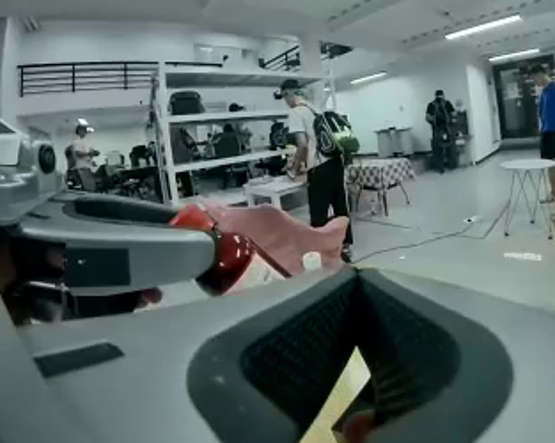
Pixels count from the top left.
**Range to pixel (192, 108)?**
approx. 8.1 feet

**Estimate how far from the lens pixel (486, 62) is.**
approx. 12.0 feet

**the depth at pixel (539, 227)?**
approx. 5.9 feet

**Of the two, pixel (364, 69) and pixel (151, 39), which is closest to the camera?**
pixel (364, 69)

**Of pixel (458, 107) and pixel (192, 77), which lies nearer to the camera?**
pixel (192, 77)

